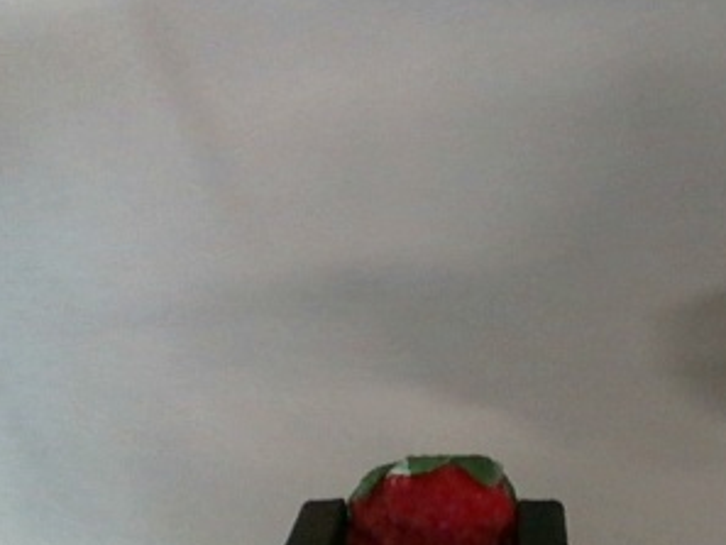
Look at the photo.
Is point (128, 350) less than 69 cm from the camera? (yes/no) Yes
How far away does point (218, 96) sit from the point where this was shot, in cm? The camera is 23.0 cm from point (218, 96).
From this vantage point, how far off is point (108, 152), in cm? I'd estimate 26.5 cm.
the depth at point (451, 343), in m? It's roughly 0.228 m from the lens.
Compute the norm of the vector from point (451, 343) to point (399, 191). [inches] Looks like 1.6 in.
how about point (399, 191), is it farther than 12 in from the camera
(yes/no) No
